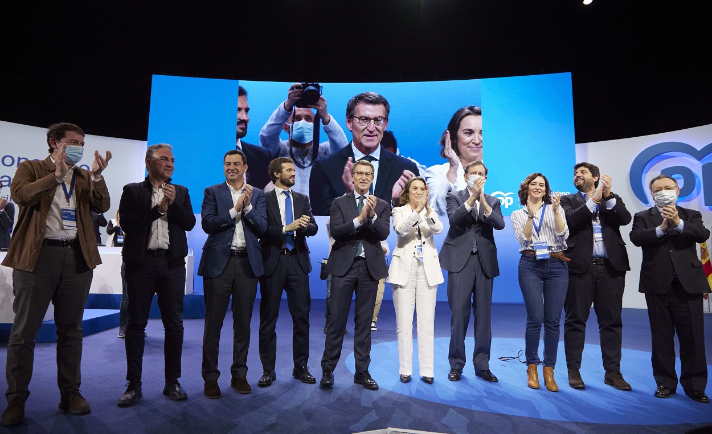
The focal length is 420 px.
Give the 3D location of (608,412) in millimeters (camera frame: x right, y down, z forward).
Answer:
(1689, 1308, 2818)

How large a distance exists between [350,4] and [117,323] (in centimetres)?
661

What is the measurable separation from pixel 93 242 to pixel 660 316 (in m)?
4.38

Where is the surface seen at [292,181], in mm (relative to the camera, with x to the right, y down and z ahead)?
(-527, -290, 3494)

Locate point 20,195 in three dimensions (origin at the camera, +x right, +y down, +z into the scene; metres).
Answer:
(-2.01, -0.13, 2.53)

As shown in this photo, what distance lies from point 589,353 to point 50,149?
207 inches

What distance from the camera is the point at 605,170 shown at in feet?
28.8

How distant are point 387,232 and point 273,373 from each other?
148cm

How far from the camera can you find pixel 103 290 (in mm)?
6840

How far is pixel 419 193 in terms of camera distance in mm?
3582

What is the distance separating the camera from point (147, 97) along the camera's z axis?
908 cm

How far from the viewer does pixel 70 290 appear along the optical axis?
272cm

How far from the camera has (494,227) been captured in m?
3.78

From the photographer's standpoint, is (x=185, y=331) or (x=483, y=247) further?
(x=185, y=331)

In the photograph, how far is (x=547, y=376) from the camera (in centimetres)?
335

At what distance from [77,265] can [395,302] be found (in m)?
2.41

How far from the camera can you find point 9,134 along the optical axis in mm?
7992

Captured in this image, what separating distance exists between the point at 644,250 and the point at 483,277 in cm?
135

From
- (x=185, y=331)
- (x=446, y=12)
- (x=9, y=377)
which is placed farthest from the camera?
(x=446, y=12)

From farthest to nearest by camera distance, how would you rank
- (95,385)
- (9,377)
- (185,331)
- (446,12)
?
(446,12)
(185,331)
(95,385)
(9,377)

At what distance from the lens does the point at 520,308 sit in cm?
834

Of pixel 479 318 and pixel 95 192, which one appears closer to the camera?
pixel 95 192
